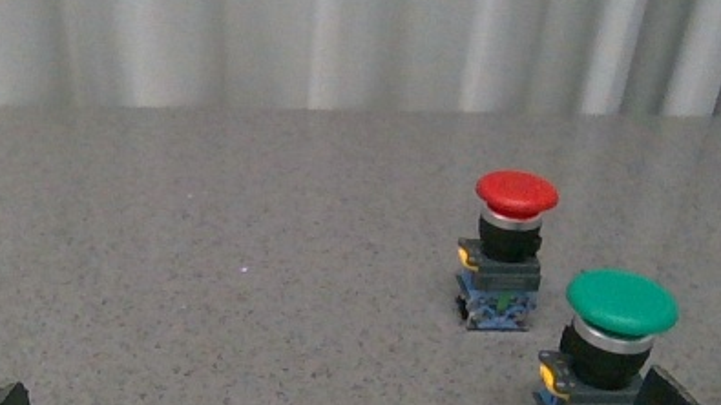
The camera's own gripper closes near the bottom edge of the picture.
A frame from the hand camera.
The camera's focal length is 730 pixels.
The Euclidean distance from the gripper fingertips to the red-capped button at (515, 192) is 0.27 m.
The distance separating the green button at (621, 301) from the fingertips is 0.20 m.
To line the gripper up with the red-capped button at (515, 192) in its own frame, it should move 0.11 m right and 0.08 m down.
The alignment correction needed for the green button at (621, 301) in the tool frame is 0.12 m right and 0.08 m down.
